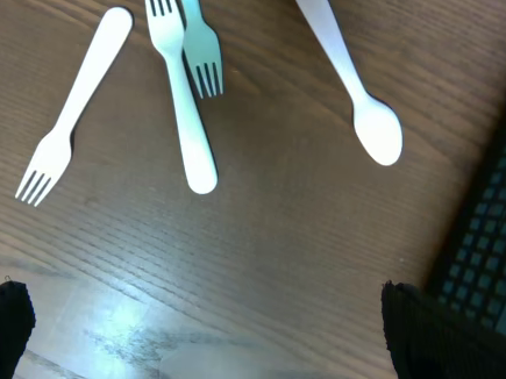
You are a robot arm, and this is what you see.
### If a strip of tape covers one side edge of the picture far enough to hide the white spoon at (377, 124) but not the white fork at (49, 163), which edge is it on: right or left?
right

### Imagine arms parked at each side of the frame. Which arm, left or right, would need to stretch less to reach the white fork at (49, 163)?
left

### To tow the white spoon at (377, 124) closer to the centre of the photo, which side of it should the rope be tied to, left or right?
left

